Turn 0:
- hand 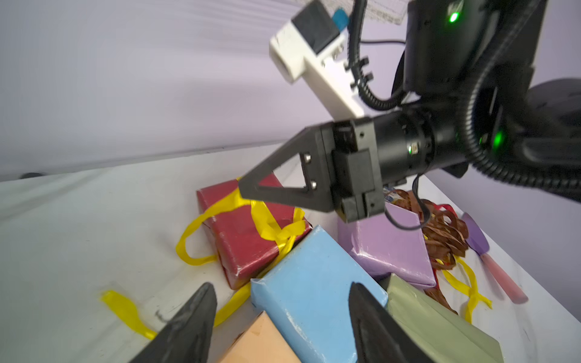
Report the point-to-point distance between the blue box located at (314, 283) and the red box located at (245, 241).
About 105 millimetres.
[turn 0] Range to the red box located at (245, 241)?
About 280 millimetres.
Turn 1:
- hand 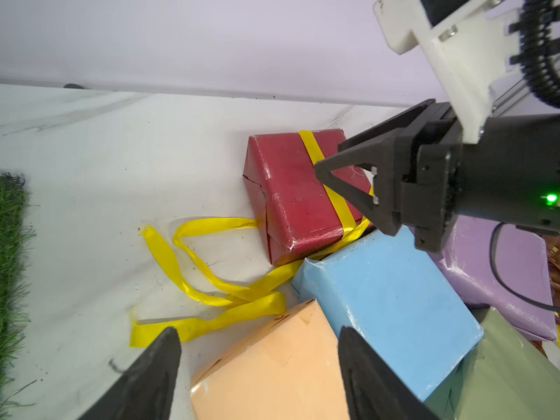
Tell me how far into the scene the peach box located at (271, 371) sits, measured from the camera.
About 190 millimetres.
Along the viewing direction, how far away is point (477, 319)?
About 276 millimetres.
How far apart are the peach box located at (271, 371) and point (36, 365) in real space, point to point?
About 206 millimetres.
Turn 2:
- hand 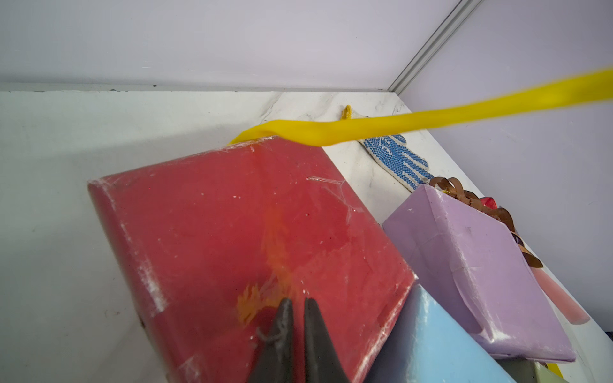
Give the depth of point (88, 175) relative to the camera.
About 156 millimetres.
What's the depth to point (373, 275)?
About 129 millimetres.
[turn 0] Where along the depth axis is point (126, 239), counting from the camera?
About 312 millimetres.
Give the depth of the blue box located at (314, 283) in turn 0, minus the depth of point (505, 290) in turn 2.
76 millimetres.
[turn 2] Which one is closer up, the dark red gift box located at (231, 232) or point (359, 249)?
The dark red gift box located at (231, 232).
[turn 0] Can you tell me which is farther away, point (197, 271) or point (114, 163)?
Point (114, 163).
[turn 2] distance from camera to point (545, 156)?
About 479 millimetres.
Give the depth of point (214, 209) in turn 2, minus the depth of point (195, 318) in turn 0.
36 millimetres.
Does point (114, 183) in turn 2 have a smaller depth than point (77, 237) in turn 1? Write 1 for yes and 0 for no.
1
